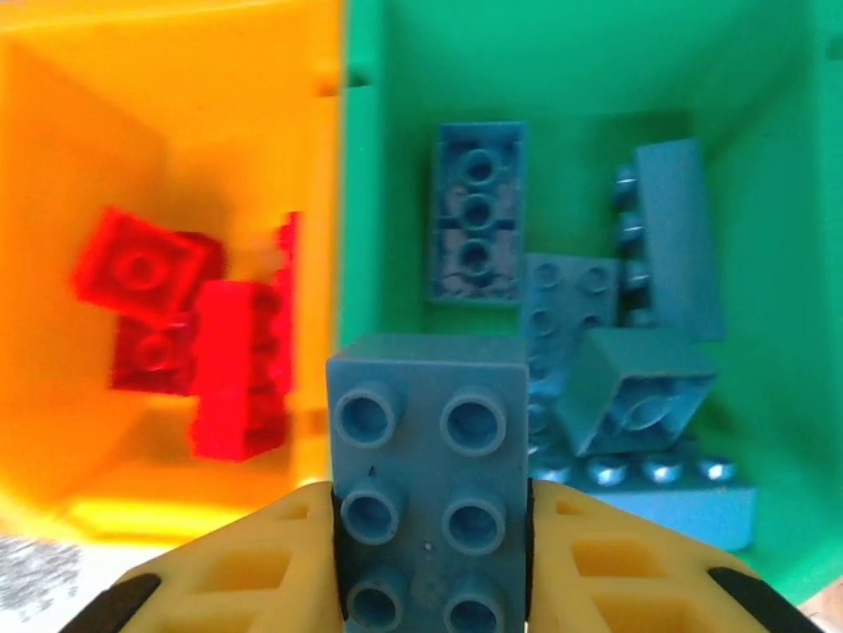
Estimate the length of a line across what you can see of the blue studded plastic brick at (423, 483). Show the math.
True size ≈ 3.0 cm
Opposite edges: (335, 483), (526, 483)
Size in the image = 526 - 335 = 191 px
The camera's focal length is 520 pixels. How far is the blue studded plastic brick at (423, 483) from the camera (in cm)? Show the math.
Depth = focal length · true size / size in the image = 520 · 3.0 / 191 = 8.2 cm
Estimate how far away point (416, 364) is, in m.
0.076
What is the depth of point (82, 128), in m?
0.181
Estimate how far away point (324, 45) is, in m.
0.136
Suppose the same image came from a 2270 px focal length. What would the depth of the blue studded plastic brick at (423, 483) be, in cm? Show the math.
Depth = focal length · true size / size in the image = 2270 · 3.0 / 191 = 35.7 cm
